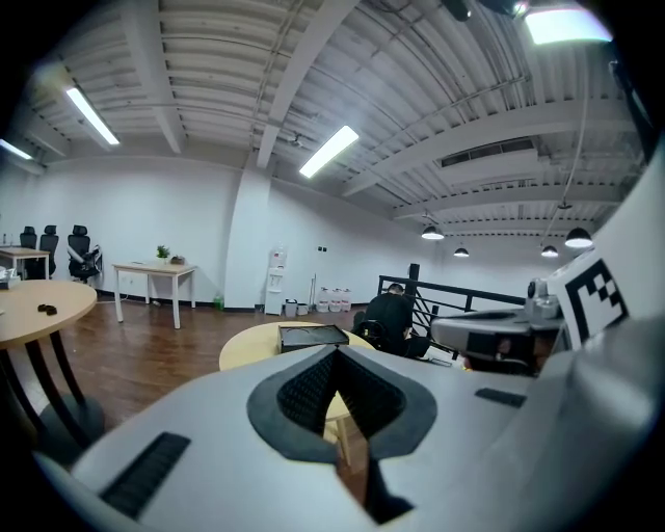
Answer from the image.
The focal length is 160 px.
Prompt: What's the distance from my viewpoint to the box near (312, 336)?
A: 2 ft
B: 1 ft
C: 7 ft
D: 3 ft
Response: A: 2 ft

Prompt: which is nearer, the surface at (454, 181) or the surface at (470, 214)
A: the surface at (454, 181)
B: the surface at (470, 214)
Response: A: the surface at (454, 181)

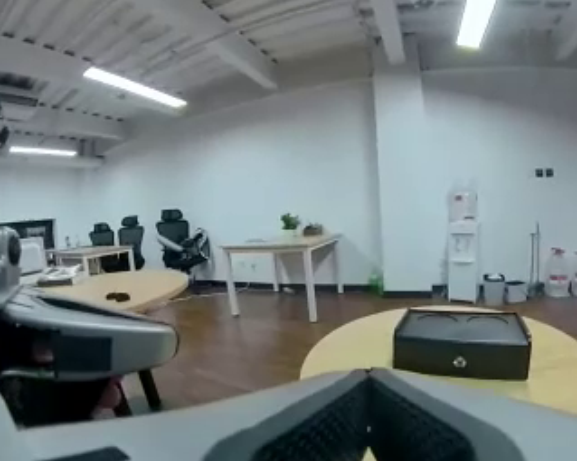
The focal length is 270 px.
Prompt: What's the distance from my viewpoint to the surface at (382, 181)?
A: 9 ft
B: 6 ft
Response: A: 9 ft

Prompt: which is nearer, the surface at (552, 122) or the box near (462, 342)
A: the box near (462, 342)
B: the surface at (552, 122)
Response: A: the box near (462, 342)

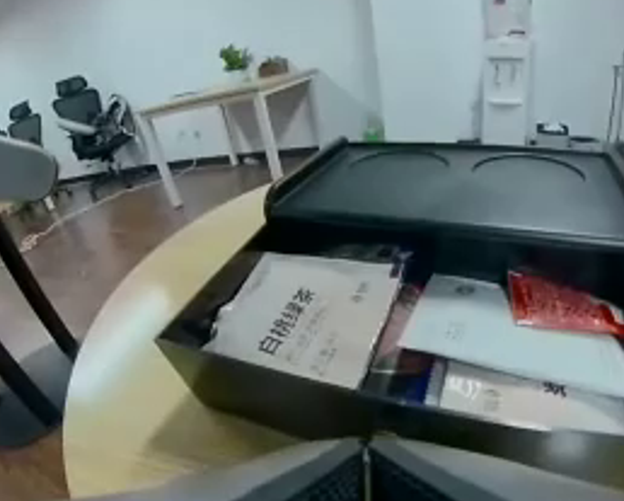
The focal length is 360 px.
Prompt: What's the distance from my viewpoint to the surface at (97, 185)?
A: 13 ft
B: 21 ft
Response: A: 13 ft

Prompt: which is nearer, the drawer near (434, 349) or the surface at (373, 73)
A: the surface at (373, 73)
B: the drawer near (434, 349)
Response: B: the drawer near (434, 349)

